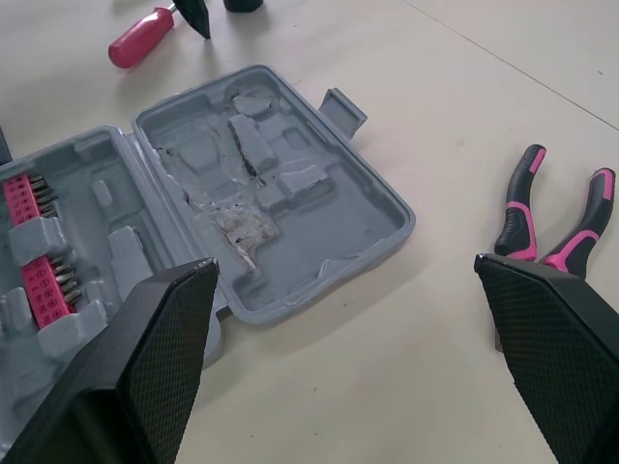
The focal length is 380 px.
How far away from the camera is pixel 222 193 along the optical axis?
26.5cm

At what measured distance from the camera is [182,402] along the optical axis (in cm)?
7.5

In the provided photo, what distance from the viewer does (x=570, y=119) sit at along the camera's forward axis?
304 mm

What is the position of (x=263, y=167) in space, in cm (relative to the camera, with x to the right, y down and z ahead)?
(-3.4, -4.8, 27.0)

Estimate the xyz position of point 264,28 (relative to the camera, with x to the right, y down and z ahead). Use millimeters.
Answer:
(-50, -218, 398)

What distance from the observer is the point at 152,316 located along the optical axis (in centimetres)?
6.7

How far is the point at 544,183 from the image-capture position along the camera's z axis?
0.878 feet

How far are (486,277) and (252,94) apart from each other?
0.880ft

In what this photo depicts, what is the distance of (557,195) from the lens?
261 millimetres

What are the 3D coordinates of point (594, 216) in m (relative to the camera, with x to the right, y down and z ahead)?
(0.172, -0.011, 0.228)

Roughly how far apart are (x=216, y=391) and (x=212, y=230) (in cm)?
9.3

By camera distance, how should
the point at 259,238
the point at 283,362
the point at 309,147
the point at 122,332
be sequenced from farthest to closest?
1. the point at 309,147
2. the point at 259,238
3. the point at 283,362
4. the point at 122,332

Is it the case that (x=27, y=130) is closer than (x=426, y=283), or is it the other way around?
(x=426, y=283)

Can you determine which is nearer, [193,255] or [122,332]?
[122,332]

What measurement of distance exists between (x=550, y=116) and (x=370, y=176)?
178 millimetres

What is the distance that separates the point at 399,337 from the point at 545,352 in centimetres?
13.8

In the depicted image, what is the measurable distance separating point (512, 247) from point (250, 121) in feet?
0.669

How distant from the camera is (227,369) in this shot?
20.0 centimetres

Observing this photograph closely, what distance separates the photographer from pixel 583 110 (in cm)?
31.0

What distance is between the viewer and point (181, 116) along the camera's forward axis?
304 millimetres

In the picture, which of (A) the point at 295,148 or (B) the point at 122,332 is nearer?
(B) the point at 122,332

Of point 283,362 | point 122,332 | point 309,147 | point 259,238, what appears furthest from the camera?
point 309,147
